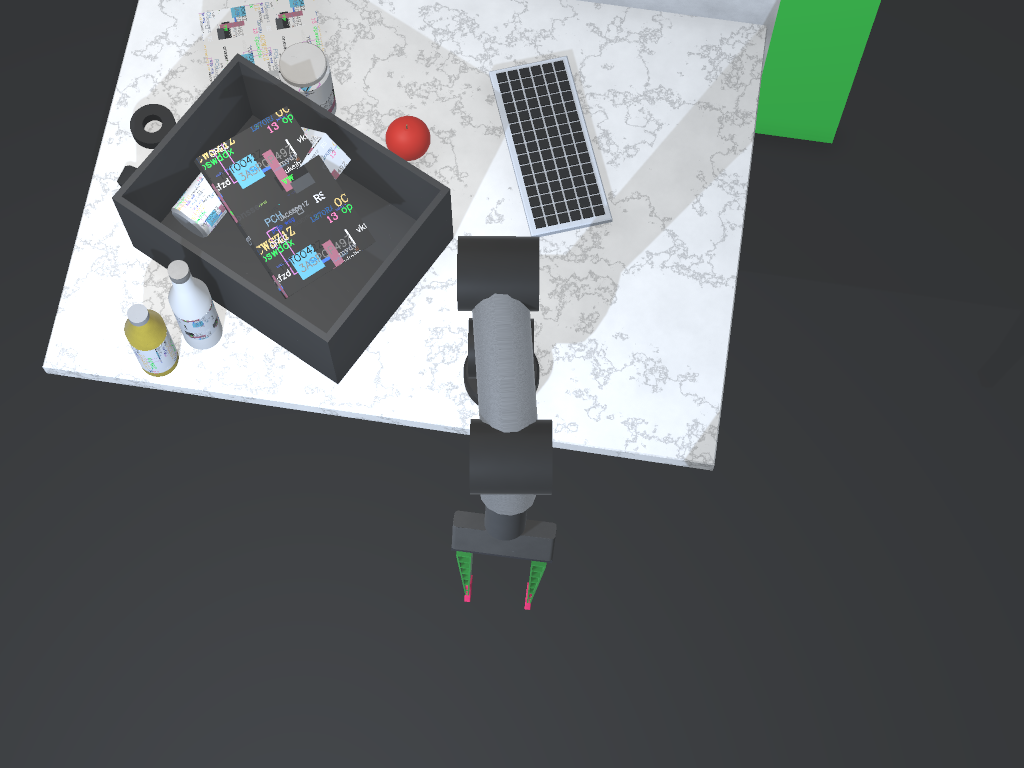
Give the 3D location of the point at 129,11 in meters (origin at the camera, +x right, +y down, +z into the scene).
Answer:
(-0.841, -0.819, 4.070)

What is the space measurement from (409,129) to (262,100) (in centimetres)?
23.4

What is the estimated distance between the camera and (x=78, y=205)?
390.2 centimetres

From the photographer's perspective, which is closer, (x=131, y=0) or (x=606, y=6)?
(x=606, y=6)

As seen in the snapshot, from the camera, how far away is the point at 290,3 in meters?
3.02

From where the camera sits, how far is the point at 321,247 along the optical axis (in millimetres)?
2717

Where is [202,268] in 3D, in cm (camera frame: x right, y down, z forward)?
(-45.9, -17.1, 274.2)

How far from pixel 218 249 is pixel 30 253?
1.12 m

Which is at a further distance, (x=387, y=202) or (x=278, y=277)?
(x=387, y=202)

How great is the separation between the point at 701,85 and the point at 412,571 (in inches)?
46.05

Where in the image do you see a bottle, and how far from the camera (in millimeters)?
[193,307], 2691 millimeters

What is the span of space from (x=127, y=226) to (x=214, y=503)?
98.2 centimetres

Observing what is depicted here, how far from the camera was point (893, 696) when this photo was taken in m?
3.54

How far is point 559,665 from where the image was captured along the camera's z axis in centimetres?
355.6

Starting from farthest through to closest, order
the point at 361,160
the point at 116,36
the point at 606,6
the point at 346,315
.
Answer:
the point at 116,36
the point at 606,6
the point at 361,160
the point at 346,315

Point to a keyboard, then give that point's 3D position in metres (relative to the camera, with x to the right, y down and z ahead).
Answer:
(550, 147), at (0.061, -0.375, 2.937)

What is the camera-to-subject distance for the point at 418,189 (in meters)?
2.79

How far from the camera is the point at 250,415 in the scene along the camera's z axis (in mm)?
3736

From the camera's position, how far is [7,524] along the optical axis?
365.4cm
